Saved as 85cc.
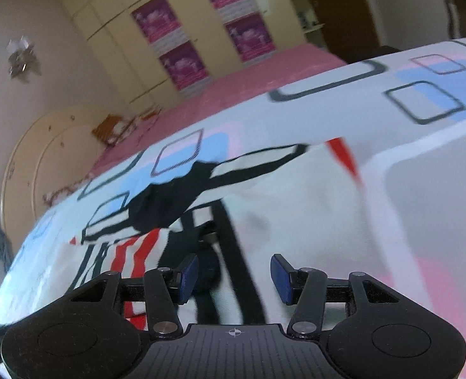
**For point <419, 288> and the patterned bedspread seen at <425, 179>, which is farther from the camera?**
I'd go with the patterned bedspread seen at <425, 179>.

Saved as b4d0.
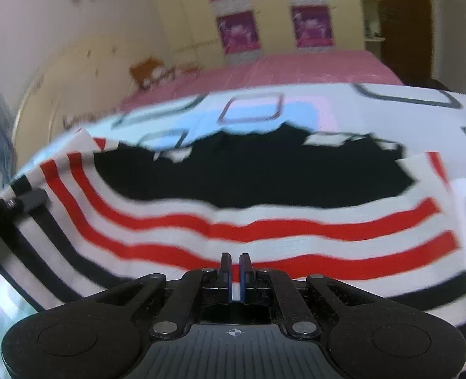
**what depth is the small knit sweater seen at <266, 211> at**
About 194 millimeters from the camera.

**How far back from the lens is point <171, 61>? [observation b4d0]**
2175 millimeters from the camera.

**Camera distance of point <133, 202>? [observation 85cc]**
It's 356 millimeters away.

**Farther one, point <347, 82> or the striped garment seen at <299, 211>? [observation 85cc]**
point <347, 82>

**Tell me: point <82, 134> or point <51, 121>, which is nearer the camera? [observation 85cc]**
Looks like point <51, 121>.

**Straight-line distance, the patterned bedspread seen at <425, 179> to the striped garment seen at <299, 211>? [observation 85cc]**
About 128 millimeters.

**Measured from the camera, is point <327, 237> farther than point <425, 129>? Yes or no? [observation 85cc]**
no

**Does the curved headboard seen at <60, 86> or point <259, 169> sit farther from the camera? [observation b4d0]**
I think the curved headboard seen at <60, 86>.

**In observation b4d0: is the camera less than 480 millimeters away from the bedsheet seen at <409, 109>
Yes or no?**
yes

